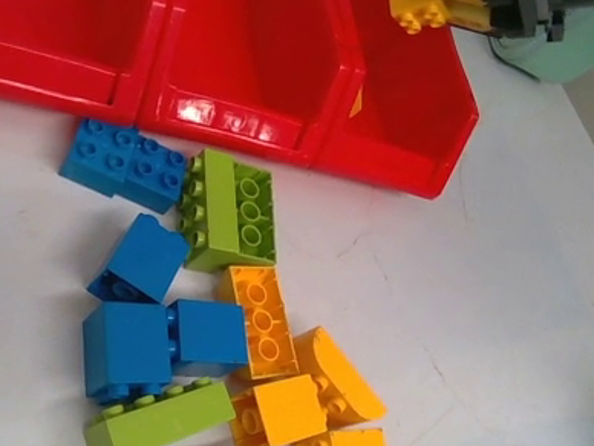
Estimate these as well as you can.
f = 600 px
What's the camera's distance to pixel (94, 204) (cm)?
Approximately 32.1 cm
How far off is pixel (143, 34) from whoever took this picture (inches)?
Approximately 12.1 in
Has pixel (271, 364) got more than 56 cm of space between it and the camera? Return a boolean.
False
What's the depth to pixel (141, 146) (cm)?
Approximately 33.1 cm
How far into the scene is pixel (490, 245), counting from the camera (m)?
Approximately 0.535 m
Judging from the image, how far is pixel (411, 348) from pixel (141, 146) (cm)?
Approximately 22.8 cm
